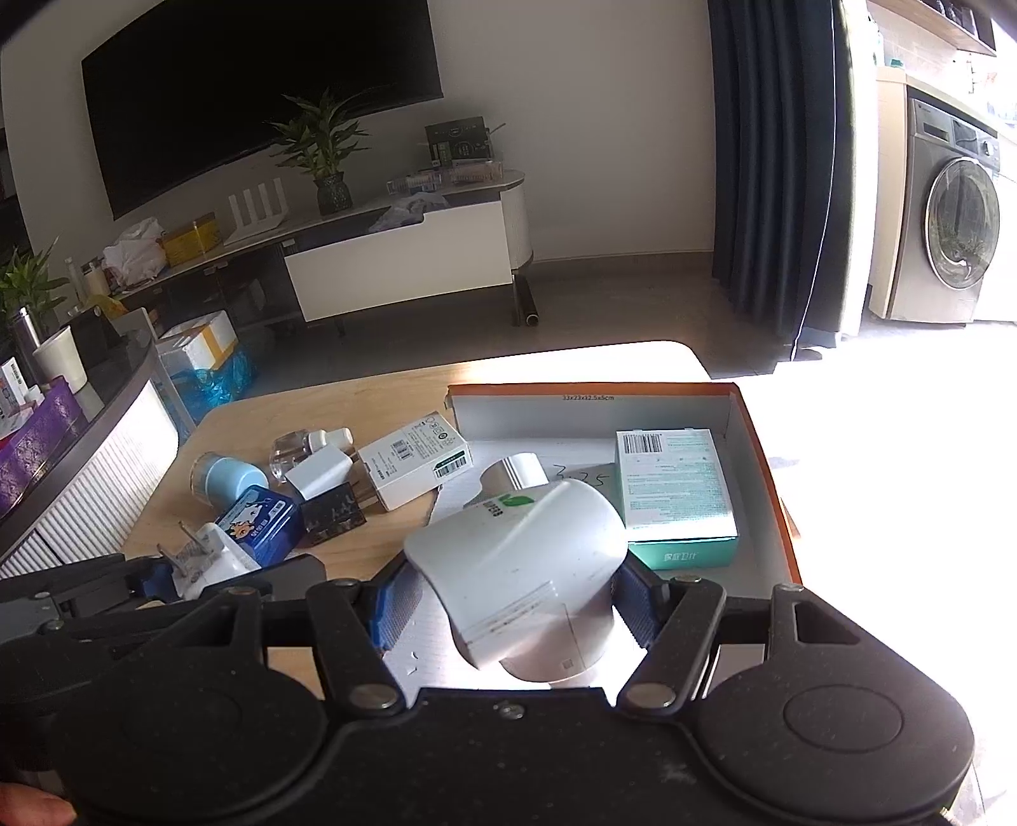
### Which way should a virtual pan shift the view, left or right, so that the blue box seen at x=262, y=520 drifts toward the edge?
right

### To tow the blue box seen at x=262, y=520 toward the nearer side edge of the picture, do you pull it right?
no

